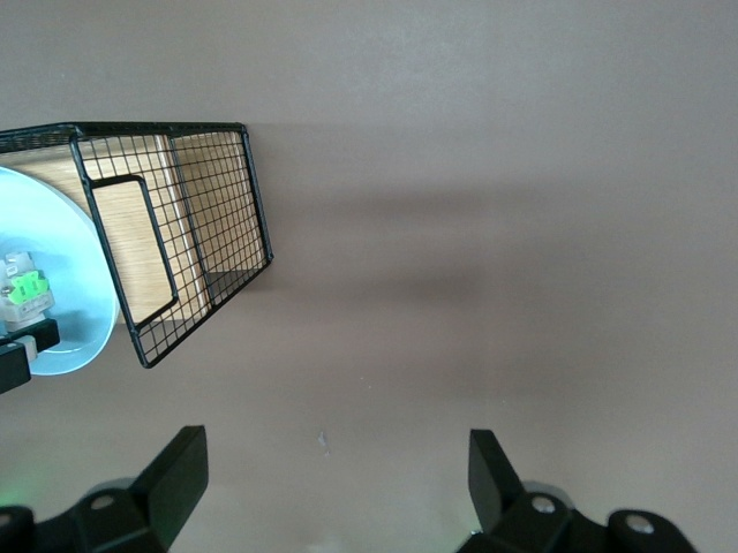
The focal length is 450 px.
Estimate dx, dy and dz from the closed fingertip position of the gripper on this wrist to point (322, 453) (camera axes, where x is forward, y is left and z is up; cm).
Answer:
(45.7, 5.8, -18.5)

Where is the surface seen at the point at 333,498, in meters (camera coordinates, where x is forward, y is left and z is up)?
(0.646, 0.056, -0.321)

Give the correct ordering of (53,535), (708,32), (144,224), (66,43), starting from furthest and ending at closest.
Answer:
(66,43) > (708,32) > (144,224) > (53,535)

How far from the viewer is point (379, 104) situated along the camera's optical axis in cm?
45.3

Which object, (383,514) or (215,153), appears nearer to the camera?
(215,153)

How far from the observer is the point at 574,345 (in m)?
0.515

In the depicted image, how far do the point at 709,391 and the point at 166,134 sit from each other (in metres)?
0.625

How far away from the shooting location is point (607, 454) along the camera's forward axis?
560 mm

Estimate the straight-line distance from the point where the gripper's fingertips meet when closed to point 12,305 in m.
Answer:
0.350

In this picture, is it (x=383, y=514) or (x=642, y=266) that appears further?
(x=383, y=514)

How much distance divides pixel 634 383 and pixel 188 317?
496 millimetres

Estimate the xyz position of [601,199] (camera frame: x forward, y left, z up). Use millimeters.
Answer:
(456, -236, 81)

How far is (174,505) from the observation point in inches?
4.91

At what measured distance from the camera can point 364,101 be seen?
1.491ft

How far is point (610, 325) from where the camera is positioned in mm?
501

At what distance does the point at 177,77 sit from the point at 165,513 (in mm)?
472

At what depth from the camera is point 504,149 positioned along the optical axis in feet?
1.483

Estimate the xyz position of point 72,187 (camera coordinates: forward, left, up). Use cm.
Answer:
(35.7, 24.2, 7.4)

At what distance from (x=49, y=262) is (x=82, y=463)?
46.6 cm

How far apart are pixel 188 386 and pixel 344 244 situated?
305mm

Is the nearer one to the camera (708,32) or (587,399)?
(708,32)

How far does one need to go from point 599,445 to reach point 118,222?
1.932 ft

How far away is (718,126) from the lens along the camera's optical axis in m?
0.419

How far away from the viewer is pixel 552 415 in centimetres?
55.1

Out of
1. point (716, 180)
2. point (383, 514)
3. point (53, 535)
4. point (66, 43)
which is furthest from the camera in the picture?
point (383, 514)

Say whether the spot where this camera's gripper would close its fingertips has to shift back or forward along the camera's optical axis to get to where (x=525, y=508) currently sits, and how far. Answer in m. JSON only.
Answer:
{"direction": "back", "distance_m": 0.060}

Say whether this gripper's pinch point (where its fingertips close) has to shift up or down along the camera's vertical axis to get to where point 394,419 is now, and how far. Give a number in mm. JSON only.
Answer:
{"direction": "down", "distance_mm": 126}
